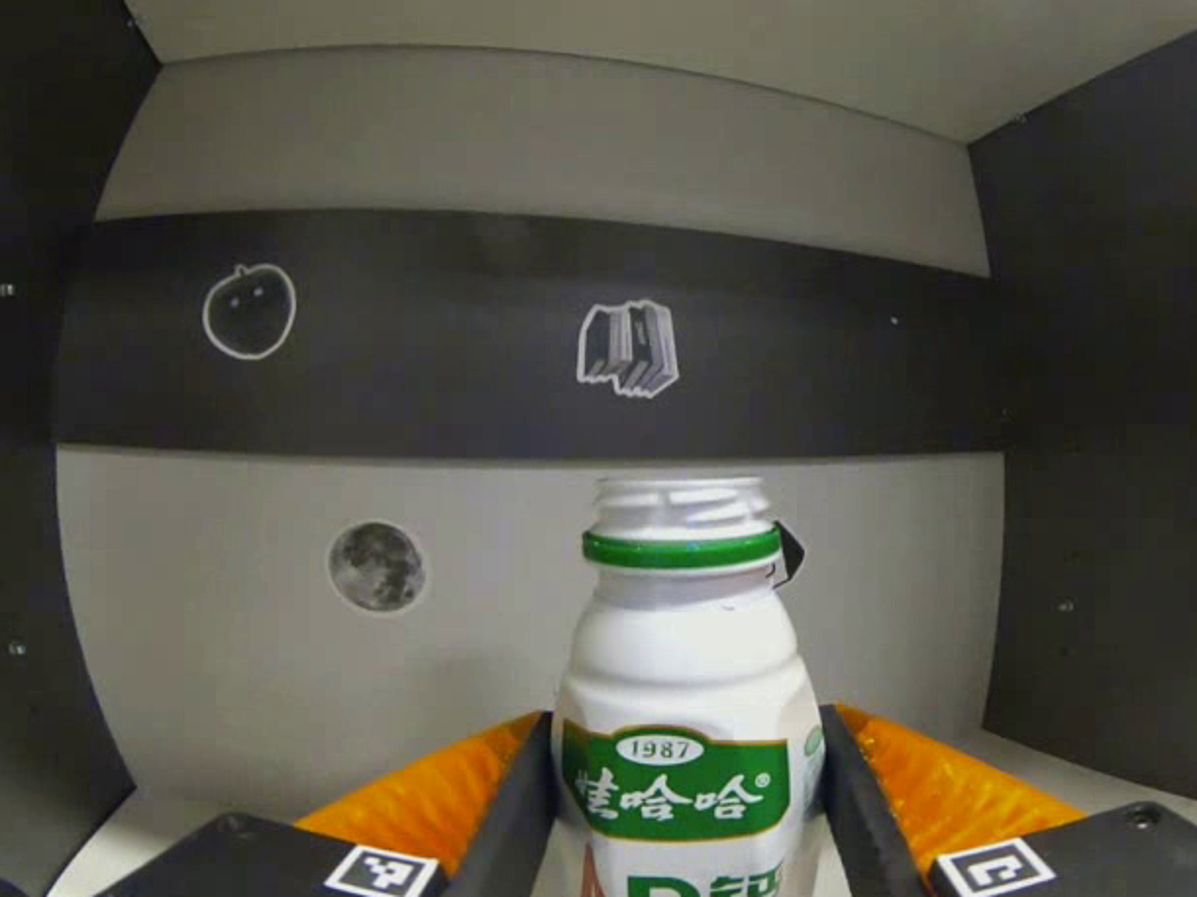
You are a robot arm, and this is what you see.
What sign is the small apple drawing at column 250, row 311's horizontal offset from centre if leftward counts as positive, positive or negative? positive
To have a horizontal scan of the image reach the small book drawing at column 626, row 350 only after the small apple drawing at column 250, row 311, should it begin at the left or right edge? left
